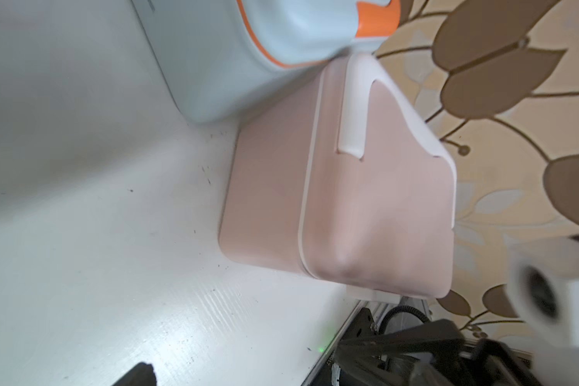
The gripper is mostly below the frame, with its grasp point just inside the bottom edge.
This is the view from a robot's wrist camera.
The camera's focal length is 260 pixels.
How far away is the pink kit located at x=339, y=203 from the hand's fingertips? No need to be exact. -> 100 mm.
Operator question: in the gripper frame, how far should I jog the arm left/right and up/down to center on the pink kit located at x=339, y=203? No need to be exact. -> 35 mm to the right / 28 mm up.
